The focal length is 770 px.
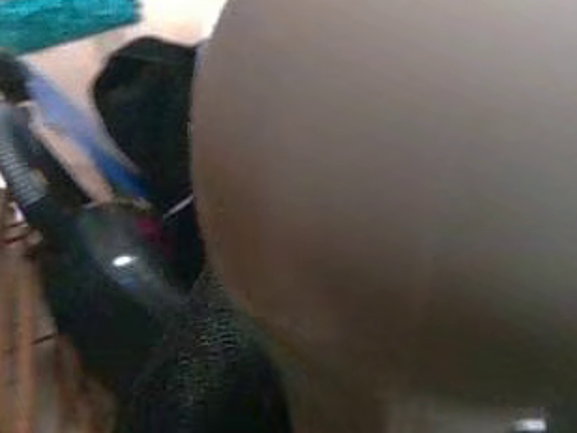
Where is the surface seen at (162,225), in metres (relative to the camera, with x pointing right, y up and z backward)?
(-0.137, -0.009, -0.845)

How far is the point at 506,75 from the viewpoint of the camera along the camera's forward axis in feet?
0.153

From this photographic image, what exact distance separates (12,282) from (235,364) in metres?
0.819

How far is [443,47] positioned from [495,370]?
0.077ft

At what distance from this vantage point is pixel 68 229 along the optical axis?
0.816 meters

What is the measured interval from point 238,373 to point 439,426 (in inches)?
0.64

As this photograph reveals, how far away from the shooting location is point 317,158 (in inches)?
2.02

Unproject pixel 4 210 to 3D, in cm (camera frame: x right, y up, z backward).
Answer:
(-29.7, 0.7, -81.8)

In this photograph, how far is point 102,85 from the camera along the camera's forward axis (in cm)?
94.9

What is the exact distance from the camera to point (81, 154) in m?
0.852

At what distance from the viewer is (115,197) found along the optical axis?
0.874 metres

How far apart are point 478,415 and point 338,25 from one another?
3.1cm

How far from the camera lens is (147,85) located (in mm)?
912

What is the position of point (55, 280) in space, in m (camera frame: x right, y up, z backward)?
(-0.243, -0.065, -0.818)

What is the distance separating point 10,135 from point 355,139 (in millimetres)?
816

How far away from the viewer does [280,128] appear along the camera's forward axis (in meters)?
0.052

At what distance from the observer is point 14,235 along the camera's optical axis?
2.723 ft
